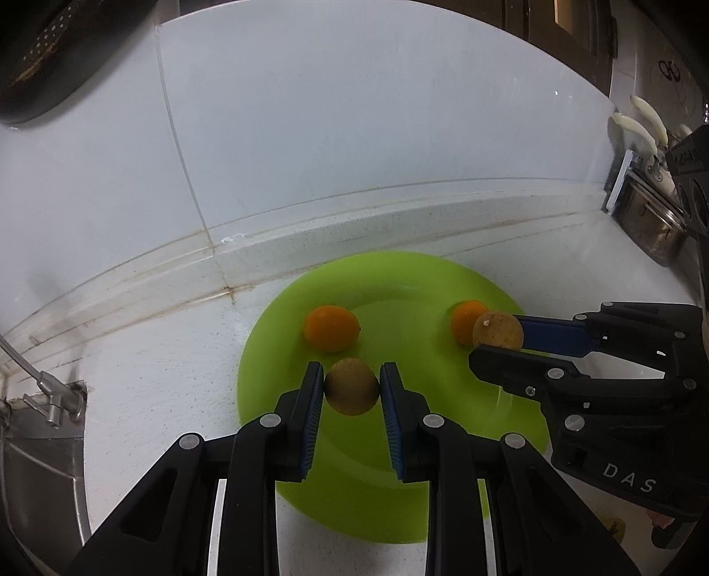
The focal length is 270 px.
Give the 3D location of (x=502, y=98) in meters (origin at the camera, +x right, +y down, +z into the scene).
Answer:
(0.155, -0.207, 0.188)

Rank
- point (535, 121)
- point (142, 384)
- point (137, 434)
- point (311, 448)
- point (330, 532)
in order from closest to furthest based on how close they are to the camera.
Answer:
point (311, 448) < point (330, 532) < point (137, 434) < point (142, 384) < point (535, 121)

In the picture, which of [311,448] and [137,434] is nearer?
[311,448]

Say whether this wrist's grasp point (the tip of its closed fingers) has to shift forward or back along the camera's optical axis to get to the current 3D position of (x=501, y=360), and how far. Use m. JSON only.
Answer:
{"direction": "back", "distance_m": 0.028}

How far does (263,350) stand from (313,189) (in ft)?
0.445

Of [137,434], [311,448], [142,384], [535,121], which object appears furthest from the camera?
[535,121]

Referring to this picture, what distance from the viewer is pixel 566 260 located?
0.861 feet

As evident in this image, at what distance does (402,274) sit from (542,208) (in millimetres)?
277

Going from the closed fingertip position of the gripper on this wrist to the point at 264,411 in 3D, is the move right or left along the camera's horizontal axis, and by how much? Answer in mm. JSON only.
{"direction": "left", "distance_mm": 52}

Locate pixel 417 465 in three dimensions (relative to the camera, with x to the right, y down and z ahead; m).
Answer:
(0.018, 0.046, 0.065)

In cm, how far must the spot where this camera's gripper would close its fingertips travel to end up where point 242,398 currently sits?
7.4

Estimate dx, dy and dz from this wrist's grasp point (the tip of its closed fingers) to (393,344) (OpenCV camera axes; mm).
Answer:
(31, -4, 62)

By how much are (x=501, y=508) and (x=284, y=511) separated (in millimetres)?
127

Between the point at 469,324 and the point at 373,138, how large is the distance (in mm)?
165

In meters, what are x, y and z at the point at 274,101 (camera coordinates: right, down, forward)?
(-0.054, -0.141, 0.149)

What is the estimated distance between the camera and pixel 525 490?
45 mm

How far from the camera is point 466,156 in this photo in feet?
0.768

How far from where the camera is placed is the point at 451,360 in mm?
181

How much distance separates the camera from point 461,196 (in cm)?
26.2

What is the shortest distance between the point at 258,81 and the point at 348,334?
18.9cm

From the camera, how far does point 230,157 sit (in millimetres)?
168

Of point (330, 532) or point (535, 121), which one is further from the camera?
point (535, 121)

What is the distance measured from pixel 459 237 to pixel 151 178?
30.6 cm

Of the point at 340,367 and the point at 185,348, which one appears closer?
the point at 340,367

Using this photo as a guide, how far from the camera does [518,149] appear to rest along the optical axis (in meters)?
0.242

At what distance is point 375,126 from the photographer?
7.42 inches

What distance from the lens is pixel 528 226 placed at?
308mm
